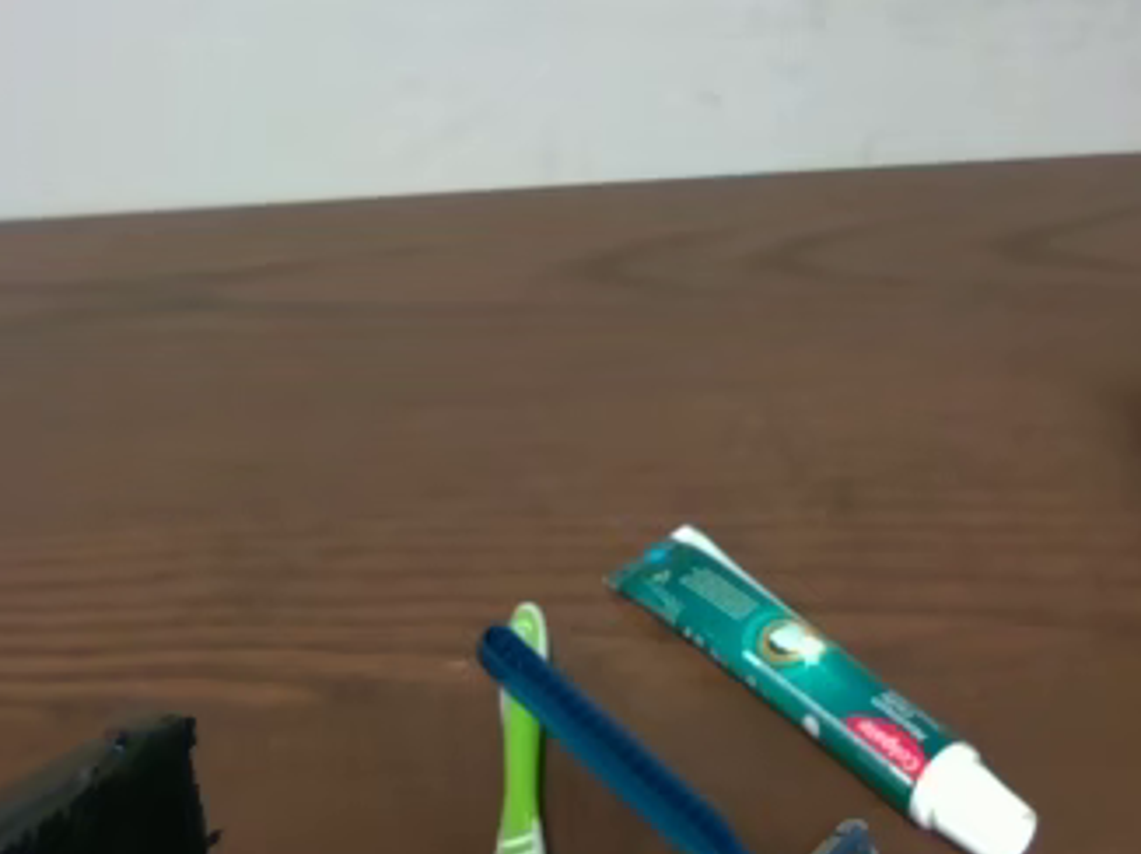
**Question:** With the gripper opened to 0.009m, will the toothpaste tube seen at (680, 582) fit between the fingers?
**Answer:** no

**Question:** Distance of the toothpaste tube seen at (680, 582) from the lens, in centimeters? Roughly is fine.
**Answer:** About 33cm from the camera.

